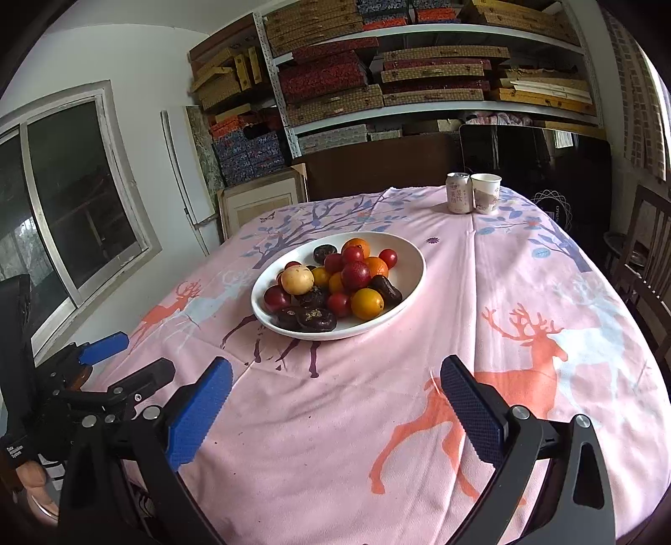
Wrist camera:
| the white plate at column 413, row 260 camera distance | 37 cm |
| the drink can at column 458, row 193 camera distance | 51 cm |
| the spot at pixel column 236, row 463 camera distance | 18 cm |
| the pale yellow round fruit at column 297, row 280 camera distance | 33 cm |
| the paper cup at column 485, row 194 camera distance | 48 cm |
